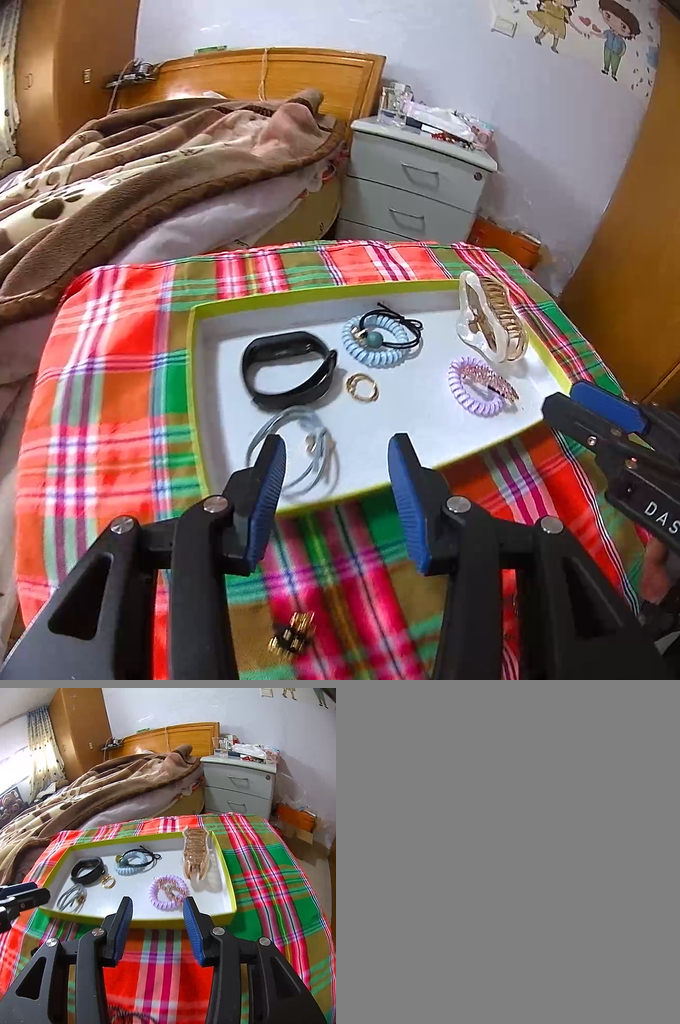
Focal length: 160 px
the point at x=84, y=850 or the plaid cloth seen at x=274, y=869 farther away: the point at x=84, y=850
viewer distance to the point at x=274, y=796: 0.789 metres
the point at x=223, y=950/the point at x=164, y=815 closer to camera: the point at x=223, y=950
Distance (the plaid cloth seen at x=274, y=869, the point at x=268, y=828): 0.132 metres
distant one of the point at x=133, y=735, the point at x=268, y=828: the point at x=133, y=735
